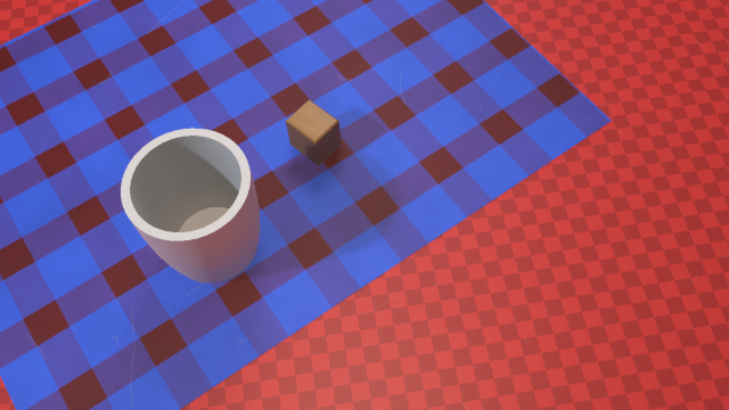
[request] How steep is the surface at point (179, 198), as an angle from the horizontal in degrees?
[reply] 82°
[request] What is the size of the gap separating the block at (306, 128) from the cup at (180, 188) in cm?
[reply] 4.3 cm
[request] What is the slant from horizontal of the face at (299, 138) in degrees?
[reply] 89°
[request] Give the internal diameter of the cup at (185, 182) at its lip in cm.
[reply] 5.1 cm
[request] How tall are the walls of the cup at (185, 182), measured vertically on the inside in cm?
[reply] 6.2 cm
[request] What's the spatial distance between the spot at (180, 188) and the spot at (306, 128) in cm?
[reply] 7.4 cm
